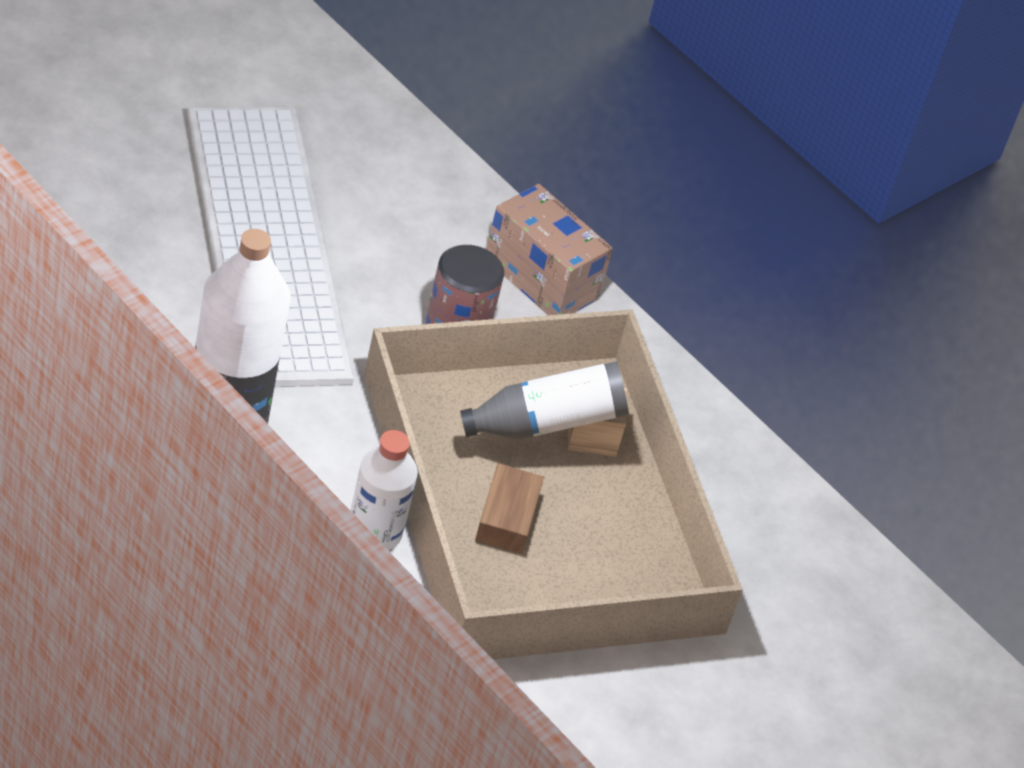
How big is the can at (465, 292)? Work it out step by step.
Real span ≈ 8.6 cm
Endpoints: (459, 321), (476, 246)
Apparent span = √((476 - 459)² + (321 - 246)²) = 77 px
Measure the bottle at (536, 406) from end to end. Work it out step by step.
Real span ≈ 17.5 cm
Endpoints: (463, 423), (623, 387)
Apparent span = √((623 - 463)² + (423 - 387)²) = 164 px
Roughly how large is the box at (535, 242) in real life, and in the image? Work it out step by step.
Real span ≈ 15.7 cm
Endpoints: (496, 208), (598, 297)
Apparent span = √((598 - 496)² + (297 - 208)²) = 135 px
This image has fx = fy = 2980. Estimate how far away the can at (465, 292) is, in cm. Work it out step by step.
Distance = focal length × real span / apparent span = 2980 × 8.6 / 77 = 332.8 cm
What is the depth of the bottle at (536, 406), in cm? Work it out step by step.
Distance = focal length × real span / apparent span = 2980 × 17.5 / 164 = 318.0 cm
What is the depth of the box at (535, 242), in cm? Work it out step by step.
Distance = focal length × real span / apparent span = 2980 × 15.7 / 135 = 346.6 cm
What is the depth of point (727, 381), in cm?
425.6
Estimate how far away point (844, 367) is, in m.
4.32
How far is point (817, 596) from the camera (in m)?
3.18
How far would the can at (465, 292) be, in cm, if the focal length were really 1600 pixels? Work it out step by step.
Distance = focal length × real span / apparent span = 1600 × 8.6 / 77 = 178.7 cm
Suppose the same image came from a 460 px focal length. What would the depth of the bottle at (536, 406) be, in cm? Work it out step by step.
Distance = focal length × real span / apparent span = 460 × 17.5 / 164 = 49.1 cm
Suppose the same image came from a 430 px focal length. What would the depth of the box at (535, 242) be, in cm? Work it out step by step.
Distance = focal length × real span / apparent span = 430 × 15.7 / 135 = 50.0 cm
